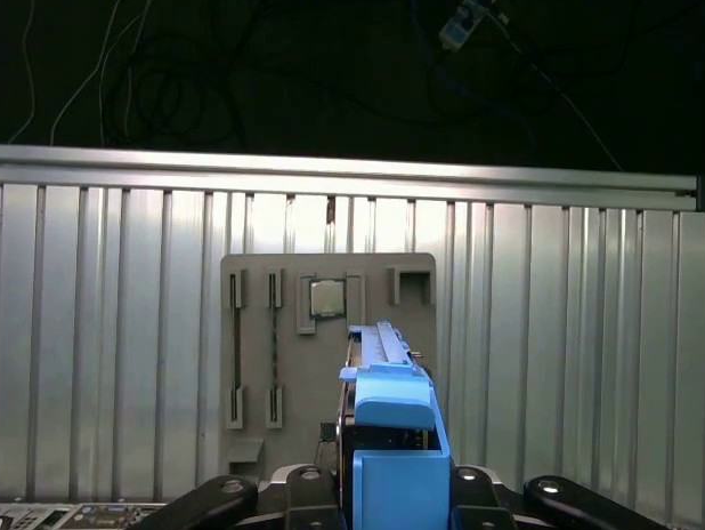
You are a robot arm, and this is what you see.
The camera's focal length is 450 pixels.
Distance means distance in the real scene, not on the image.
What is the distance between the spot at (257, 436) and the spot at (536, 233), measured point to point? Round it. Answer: 0.3 m
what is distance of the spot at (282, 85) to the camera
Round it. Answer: 1.3 m
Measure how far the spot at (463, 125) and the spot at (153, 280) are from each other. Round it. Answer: 1.1 m
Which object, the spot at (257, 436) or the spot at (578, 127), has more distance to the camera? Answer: the spot at (578, 127)
